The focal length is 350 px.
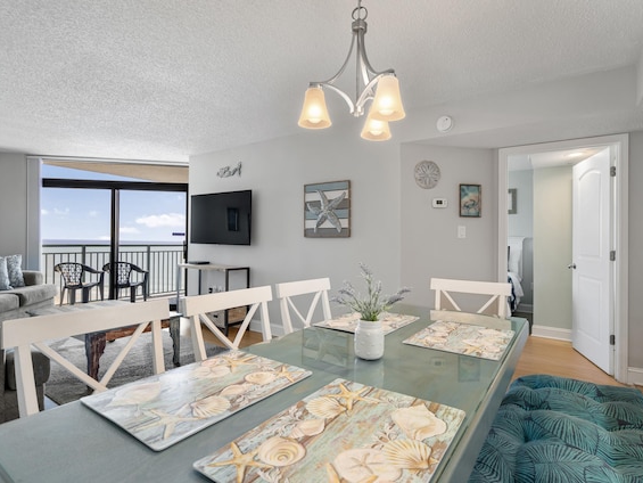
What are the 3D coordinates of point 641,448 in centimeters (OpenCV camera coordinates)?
(104, 67, 112)

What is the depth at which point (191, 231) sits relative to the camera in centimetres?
504

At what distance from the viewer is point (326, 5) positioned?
1.74 meters

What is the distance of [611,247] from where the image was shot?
2.88 meters

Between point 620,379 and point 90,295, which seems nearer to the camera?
point 620,379

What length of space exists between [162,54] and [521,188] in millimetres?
4759

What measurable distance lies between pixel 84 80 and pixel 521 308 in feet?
18.3

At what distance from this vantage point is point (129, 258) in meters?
5.96

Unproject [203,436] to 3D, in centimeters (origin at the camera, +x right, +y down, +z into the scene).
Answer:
(-26, 42, 75)

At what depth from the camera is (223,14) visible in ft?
6.00

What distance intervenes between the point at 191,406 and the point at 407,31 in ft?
6.90

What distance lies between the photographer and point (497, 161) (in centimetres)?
330

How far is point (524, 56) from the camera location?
2.22 meters

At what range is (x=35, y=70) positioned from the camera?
2.46 meters

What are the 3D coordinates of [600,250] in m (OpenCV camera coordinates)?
(2.48, 0.08, 3.06)

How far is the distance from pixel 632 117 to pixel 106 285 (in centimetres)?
666

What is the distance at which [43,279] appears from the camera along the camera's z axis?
15.7 ft

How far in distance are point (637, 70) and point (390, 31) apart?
5.64 ft

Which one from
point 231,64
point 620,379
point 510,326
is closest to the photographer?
point 510,326

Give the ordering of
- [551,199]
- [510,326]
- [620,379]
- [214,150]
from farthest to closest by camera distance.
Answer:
[214,150] > [551,199] > [620,379] > [510,326]

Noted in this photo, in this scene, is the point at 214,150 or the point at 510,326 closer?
the point at 510,326

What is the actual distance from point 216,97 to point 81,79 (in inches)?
37.9
